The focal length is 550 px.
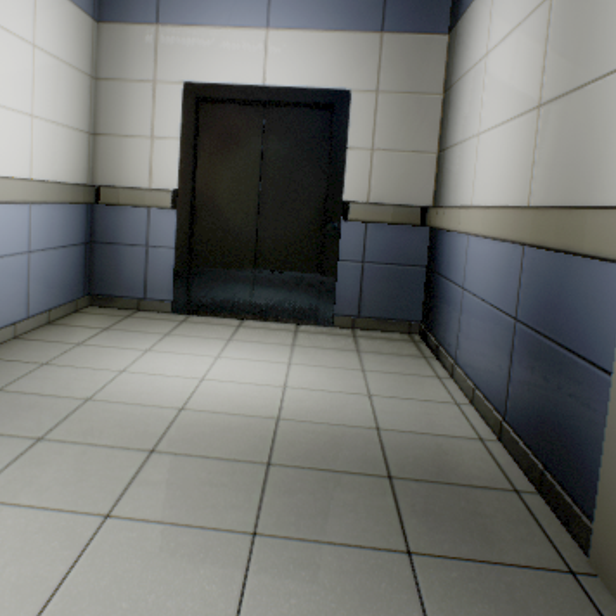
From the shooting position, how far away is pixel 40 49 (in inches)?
148

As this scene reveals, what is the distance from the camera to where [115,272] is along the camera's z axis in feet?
16.7

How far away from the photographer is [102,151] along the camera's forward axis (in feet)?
16.0

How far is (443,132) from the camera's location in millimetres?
4596

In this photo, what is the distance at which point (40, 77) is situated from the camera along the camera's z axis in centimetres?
382

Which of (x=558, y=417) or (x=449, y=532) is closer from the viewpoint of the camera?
(x=449, y=532)

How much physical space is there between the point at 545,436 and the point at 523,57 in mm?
1845

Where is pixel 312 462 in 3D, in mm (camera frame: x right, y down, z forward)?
(7, 645, 2433)

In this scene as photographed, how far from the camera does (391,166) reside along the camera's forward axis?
4.85m

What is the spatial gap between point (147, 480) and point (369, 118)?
12.1ft

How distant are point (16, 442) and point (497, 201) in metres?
2.68

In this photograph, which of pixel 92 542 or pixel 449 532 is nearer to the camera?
pixel 92 542

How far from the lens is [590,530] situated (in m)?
1.96

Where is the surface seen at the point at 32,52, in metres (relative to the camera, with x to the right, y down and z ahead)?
(-1.98, -1.83, 3.66)

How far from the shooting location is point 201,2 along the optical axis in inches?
182

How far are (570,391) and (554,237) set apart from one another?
0.58m

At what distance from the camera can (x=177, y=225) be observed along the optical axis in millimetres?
4956

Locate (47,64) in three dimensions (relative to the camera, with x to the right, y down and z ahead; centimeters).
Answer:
(-197, -184, 389)

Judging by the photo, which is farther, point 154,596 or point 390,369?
point 390,369

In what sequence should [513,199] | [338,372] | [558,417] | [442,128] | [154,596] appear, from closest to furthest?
1. [154,596]
2. [558,417]
3. [513,199]
4. [338,372]
5. [442,128]

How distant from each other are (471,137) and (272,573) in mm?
3035

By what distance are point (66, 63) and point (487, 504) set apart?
4249 mm

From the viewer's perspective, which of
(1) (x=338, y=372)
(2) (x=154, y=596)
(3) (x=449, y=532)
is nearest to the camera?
(2) (x=154, y=596)
